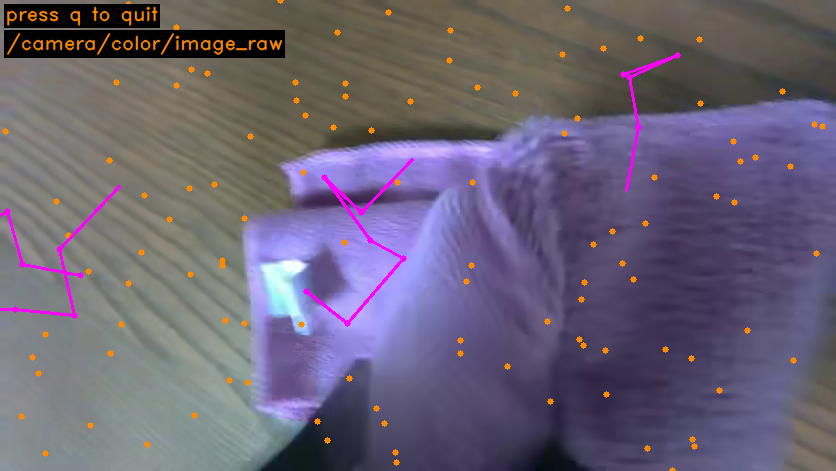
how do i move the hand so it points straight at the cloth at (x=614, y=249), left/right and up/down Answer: 5.3 centimetres right, then 2.1 centimetres up
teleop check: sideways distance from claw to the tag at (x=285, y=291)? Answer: 4.6 centimetres left
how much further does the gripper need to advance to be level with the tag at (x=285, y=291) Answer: 5.5 centimetres
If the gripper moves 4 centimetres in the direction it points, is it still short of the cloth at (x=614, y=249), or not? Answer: no
